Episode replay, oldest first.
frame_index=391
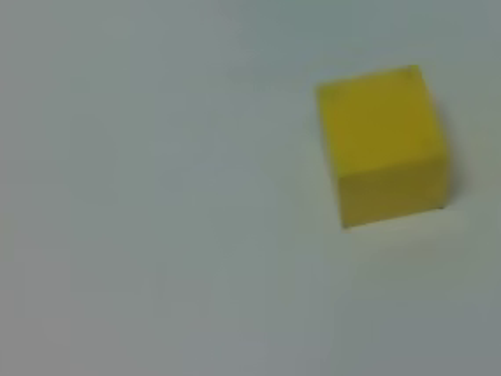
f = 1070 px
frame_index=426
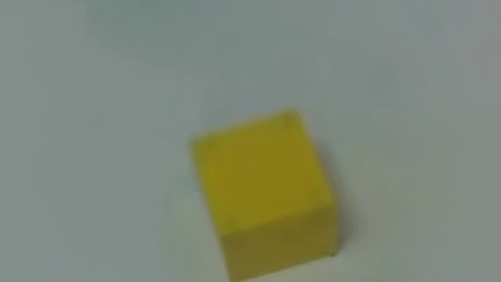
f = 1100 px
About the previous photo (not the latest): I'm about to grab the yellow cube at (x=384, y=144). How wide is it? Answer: 41 mm
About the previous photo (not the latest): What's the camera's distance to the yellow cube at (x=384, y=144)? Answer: 372 mm
